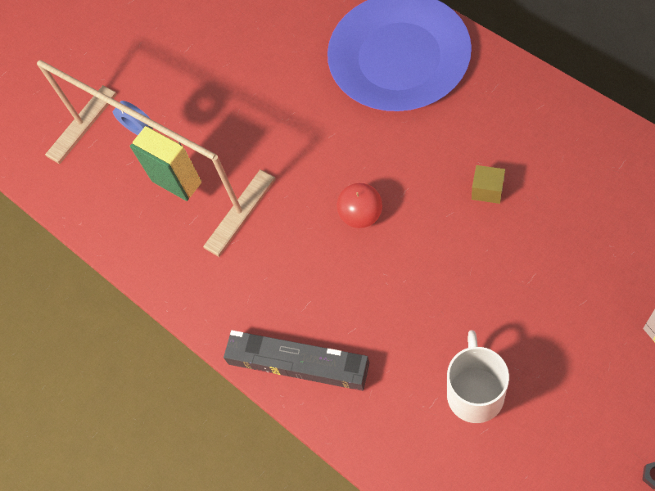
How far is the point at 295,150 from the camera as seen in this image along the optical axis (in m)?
1.507

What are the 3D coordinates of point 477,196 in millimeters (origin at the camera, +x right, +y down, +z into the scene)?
(234, -76, 1419)

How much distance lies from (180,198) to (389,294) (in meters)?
0.384

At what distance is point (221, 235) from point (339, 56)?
377mm

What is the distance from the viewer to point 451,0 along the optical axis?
6.124ft

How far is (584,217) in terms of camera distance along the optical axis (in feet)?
4.587

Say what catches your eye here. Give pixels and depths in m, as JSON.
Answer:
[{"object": "block", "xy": [488, 184], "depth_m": 1.394}, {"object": "sponge", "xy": [166, 163], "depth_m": 1.338}]

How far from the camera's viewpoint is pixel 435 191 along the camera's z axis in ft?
4.745

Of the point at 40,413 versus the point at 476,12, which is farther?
the point at 40,413

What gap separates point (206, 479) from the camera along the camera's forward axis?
2117 mm

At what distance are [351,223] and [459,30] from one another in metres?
0.407

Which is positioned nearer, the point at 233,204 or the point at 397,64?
the point at 233,204

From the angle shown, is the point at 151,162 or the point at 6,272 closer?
the point at 151,162

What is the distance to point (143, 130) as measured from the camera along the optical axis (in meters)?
1.367

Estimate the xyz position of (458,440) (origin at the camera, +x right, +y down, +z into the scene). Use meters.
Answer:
(0.185, 0.275, 1.282)

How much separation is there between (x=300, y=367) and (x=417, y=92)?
1.674 feet

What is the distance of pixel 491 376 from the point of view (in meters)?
1.310

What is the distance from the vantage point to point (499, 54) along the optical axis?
5.044ft
